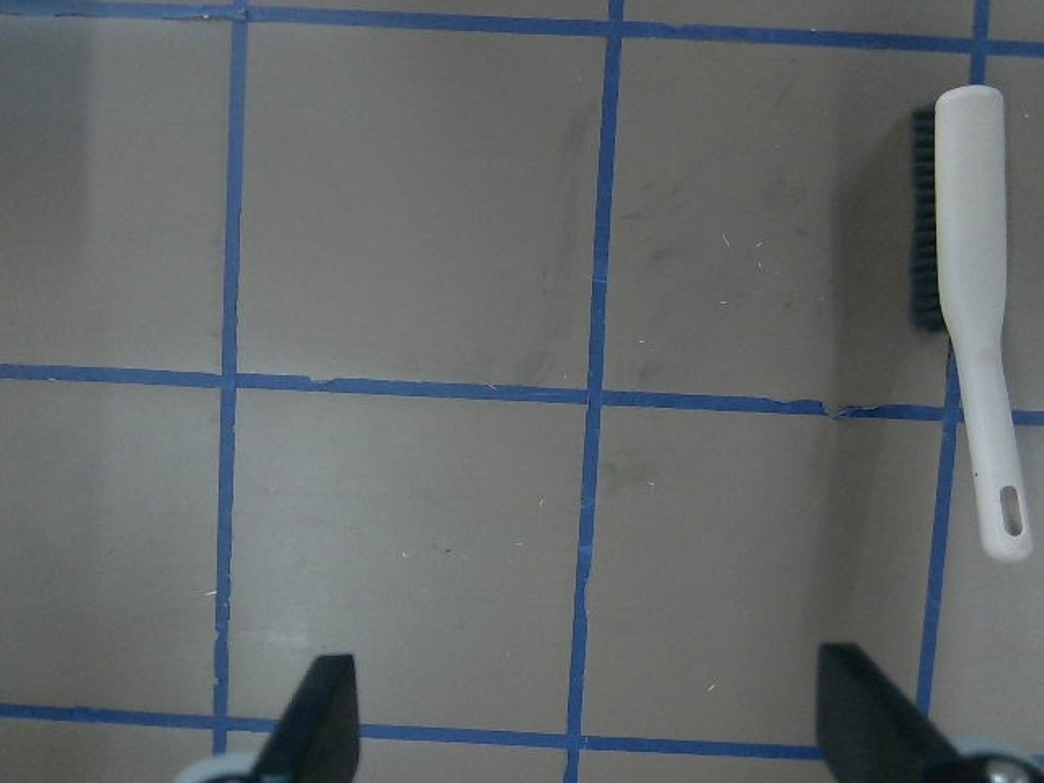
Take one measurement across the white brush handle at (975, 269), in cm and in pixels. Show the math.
Actual size ≈ 27.1 cm
Opposite edges: (963, 88), (994, 556)
Size in the image = √((994 − 963)² + (556 − 88)²) = 469 px
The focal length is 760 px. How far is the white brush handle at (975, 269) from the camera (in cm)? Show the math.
Distance from the camera = focal length × actual size / size in the image = 760 × 27.1 / 469 = 43.9 cm
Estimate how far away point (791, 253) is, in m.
0.494
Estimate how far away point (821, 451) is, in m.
0.504
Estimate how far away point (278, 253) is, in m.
0.497
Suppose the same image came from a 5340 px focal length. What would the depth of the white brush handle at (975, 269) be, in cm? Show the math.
Distance from the camera = focal length × actual size / size in the image = 5340 × 27.1 / 469 = 308.6 cm
